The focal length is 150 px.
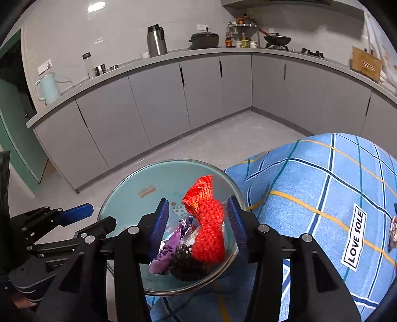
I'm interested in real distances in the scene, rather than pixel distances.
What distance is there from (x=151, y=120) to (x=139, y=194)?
95.0 centimetres

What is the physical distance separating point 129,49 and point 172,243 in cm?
166.3

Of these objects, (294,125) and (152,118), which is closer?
(152,118)

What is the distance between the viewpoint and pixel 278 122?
1452 millimetres

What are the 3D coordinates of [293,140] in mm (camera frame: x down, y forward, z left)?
(-204, 1204, -907)

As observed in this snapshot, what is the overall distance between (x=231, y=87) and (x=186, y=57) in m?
0.57

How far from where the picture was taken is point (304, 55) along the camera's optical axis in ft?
2.56

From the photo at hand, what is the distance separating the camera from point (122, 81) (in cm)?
82.7

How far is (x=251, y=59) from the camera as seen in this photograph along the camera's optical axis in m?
1.27

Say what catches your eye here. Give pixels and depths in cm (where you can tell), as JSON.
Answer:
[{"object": "red net", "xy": [210, 233]}, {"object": "small crumpled scrap", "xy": [393, 233]}, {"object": "orange-red wrapper", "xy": [199, 191], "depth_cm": 24.9}, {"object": "blue cloth", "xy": [322, 178], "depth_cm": 17.0}]

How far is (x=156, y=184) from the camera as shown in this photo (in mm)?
296

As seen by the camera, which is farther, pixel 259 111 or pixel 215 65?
pixel 259 111

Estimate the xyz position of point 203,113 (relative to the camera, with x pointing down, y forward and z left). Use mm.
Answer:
(-454, 1356, -64)

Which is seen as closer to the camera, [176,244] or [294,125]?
[176,244]

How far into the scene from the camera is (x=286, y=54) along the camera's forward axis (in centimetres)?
92.1

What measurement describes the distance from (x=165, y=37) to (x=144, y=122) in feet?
3.43

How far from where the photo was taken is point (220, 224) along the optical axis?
19.0cm

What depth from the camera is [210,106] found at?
1.35 meters
